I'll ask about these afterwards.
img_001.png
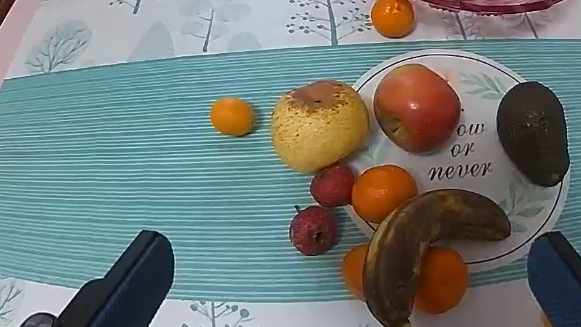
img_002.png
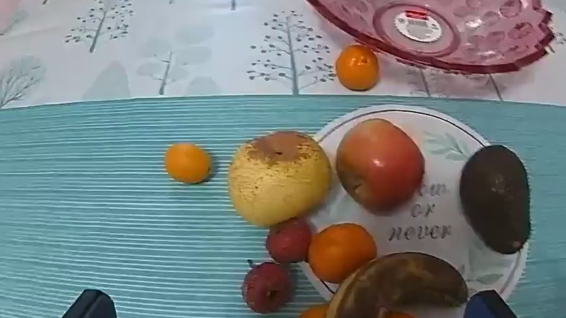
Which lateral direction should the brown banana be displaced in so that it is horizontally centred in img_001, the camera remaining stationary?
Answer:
Left
